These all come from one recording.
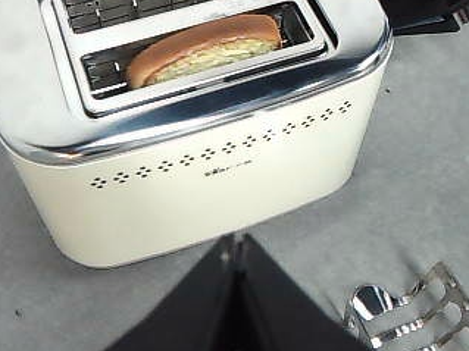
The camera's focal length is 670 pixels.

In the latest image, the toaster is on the left.
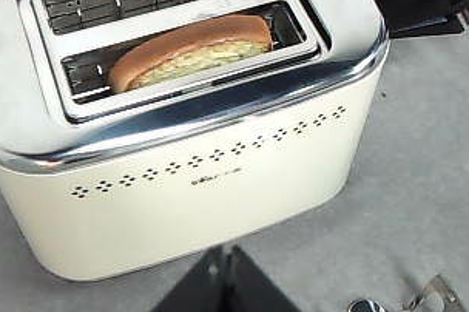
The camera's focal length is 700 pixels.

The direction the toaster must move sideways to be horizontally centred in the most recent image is right.
